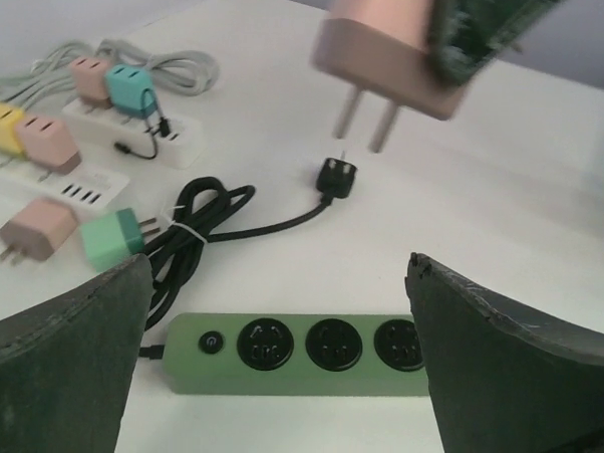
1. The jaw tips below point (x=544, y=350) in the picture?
No.
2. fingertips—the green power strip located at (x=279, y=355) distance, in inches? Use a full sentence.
The separation between the fingertips and the green power strip located at (x=279, y=355) measures 5.7 inches.
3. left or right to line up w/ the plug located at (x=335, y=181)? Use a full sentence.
With the gripper as reference, the plug located at (x=335, y=181) sits to the right.
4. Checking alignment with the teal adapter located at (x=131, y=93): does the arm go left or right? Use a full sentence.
From the hand's current position, the teal adapter located at (x=131, y=93) is to the left.
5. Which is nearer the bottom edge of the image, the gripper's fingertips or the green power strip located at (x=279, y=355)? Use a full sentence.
The green power strip located at (x=279, y=355) is closer to the bottom edge than the gripper's fingertips.
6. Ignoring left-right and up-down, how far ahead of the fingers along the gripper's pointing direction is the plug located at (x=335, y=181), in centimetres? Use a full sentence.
The approach-axis offset between the TCP and the plug located at (x=335, y=181) is 20.0 centimetres.
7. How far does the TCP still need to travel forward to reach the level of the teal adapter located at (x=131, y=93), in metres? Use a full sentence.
In the pointing direction, the distance still to close between the jaws and the teal adapter located at (x=131, y=93) is 0.292 metres.
